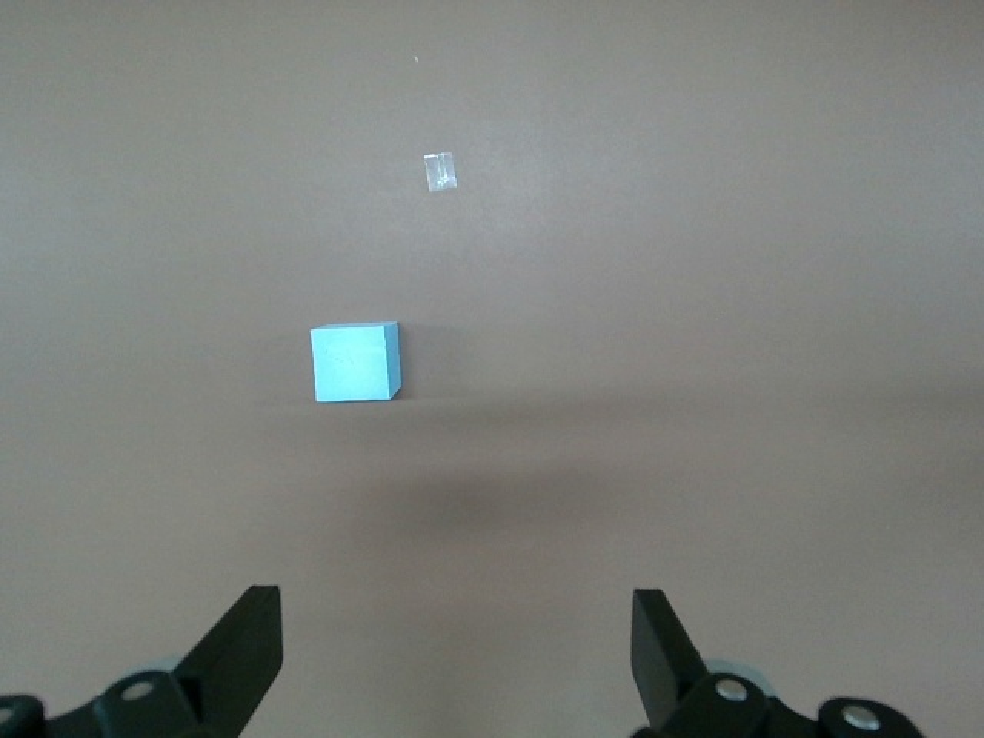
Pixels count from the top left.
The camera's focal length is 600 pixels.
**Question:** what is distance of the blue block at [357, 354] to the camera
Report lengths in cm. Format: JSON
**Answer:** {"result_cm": 47.3}

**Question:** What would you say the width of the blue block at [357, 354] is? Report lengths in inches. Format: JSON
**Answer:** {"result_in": 2.7}

